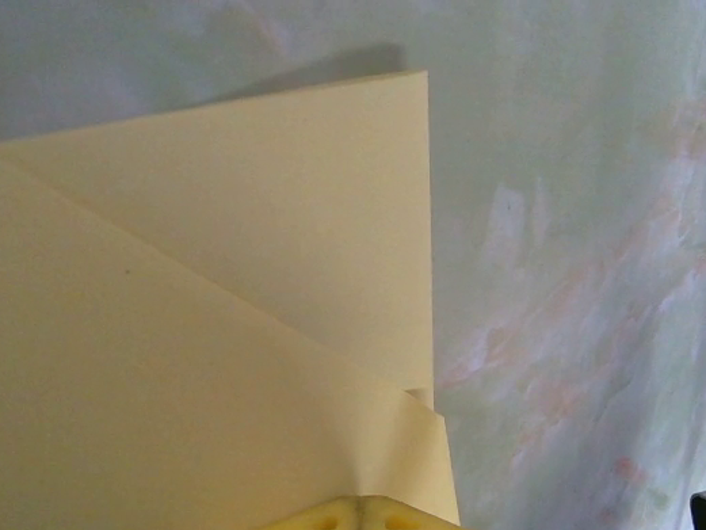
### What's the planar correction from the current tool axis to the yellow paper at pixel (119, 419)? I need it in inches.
left 1.0 in, then up 1.4 in

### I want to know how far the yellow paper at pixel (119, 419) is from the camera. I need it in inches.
2.3 in

